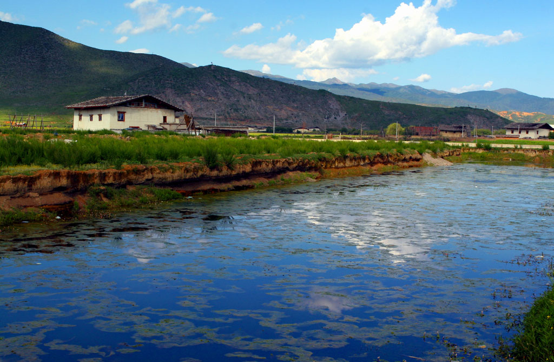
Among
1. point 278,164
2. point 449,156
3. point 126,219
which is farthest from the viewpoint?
point 449,156

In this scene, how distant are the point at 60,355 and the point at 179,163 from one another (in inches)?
604

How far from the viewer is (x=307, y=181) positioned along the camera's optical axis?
92.7 ft

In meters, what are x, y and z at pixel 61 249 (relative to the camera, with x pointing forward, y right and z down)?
(12.14, -5.39, 1.72)

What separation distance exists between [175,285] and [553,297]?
6.76 meters

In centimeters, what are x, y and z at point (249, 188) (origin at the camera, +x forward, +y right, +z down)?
(2436, -140, 38)

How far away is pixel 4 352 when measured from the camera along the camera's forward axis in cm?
680

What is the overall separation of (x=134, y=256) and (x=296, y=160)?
18.0m

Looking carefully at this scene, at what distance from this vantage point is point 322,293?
9.38m

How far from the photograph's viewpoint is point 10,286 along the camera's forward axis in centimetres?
942

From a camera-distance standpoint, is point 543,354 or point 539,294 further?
point 539,294

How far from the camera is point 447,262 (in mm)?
11633

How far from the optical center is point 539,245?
524 inches

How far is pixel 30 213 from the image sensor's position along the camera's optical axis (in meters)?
15.2

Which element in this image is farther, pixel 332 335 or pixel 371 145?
pixel 371 145

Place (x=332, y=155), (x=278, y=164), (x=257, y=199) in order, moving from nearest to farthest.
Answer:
(x=257, y=199)
(x=278, y=164)
(x=332, y=155)

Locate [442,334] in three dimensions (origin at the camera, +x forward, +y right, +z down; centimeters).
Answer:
(758, 258, 240)

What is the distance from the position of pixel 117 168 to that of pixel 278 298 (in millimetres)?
11732

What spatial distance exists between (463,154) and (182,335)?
172 feet

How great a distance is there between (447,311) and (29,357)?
666cm

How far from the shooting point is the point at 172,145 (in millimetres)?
24656

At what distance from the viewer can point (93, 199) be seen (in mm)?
17234

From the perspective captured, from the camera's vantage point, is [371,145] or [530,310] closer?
[530,310]
